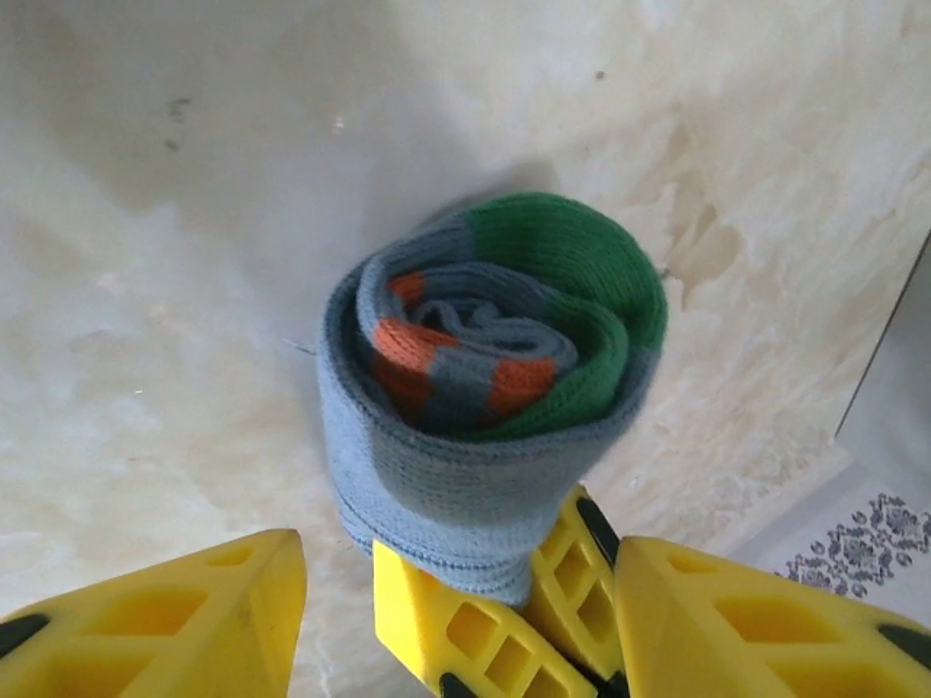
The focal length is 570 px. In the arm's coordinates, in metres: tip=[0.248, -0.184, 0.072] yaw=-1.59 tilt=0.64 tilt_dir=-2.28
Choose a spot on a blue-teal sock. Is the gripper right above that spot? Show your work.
Blue-teal sock: pixel (466, 436)
Going straight down, the gripper lands at: (328, 334)
Error right in the image ≈ 0.010 m
Error up in the image ≈ 0.009 m (measured in the arm's xy plane; from this camera angle, the point appears below the landing spot)
Image right, in the arm's axes = (cos(yaw), sin(yaw)) = (cos(-1.59), sin(-1.59)) = (-0.019, -1.000)
Image up, in the arm's axes = (-sin(yaw), cos(yaw)) = (1.000, -0.019)
Move = error right × image right + error up × image up = 0.010 × (-0.019, -1.000) + 0.009 × (1.000, -0.019) = (0.009, -0.010) m
New position = tip + move = (0.248, -0.184) + (0.009, -0.010) = (0.257, -0.194) m
Length of the move = √(0.009² + (-0.010)²) = 0.013 m
Lined up (within 0.02 m)? 0.013 < 0.02, so yes
